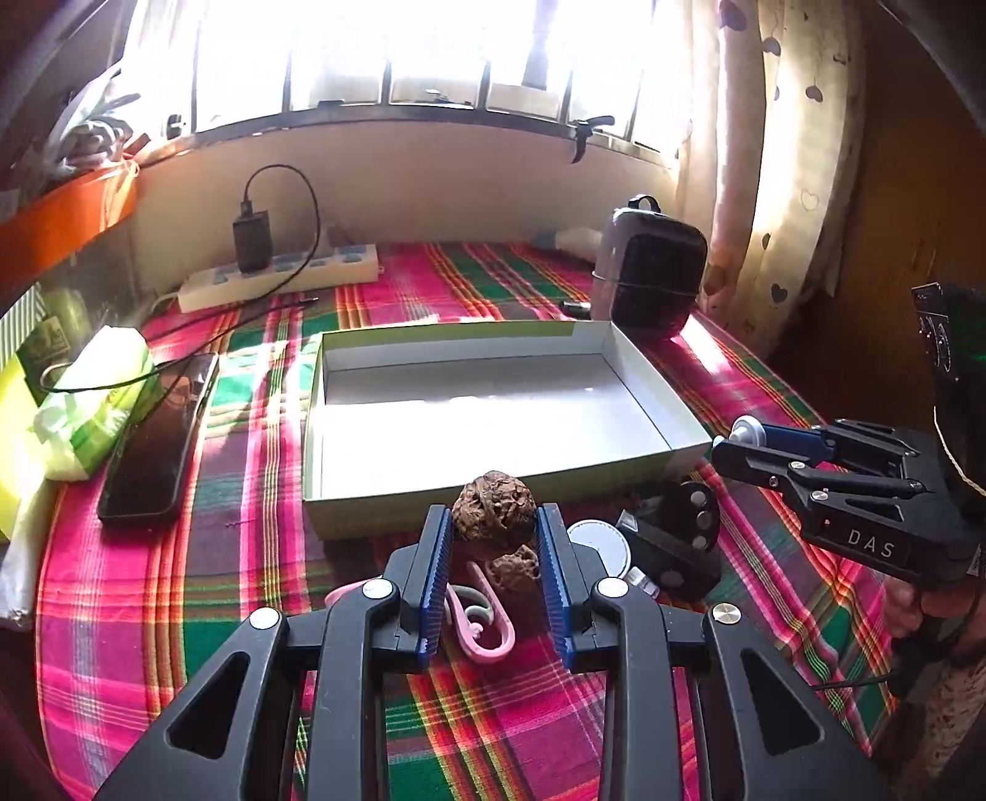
Give your best guess for how wide the wrinkled brown walnut @ (494,507) is. I need it in mm. -> about 27 mm
So how far away from us is the wrinkled brown walnut @ (494,507) in this picture, in mm? -> about 117 mm
